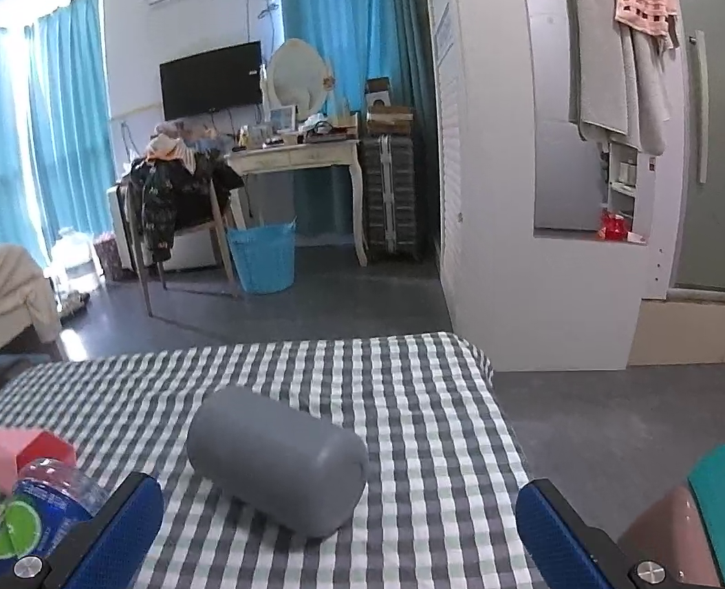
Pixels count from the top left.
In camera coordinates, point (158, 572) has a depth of 19.7 cm.
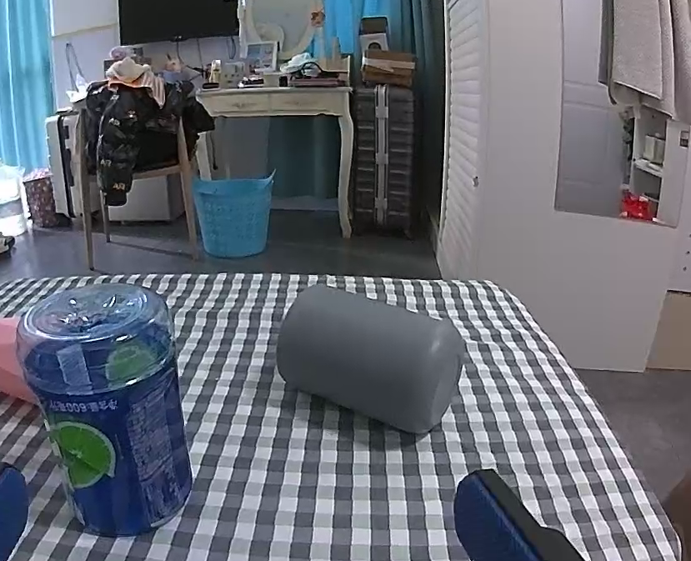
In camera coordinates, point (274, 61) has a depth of 252.6 cm.
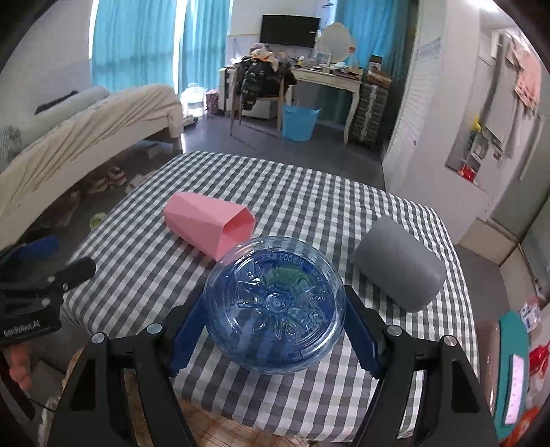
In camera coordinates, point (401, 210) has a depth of 34.4 cm.
